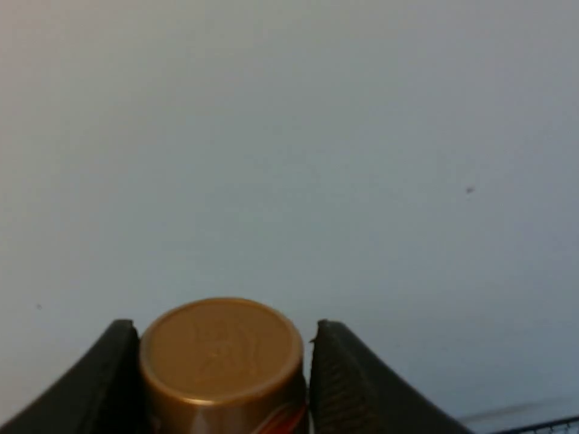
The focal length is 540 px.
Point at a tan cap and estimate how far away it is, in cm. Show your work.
Position in the image: (221, 345)
Opposite edges: (140, 366), (301, 366)
Size in pixels = 301 − 140 = 161 px
Actual size ≈ 2.8 cm
Distance from the camera = focal length × actual size / size in pixels = 540 × 2.8 / 161 = 9.4 cm
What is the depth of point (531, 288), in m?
0.386
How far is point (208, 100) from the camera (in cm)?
25.9
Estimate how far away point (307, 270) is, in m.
0.323
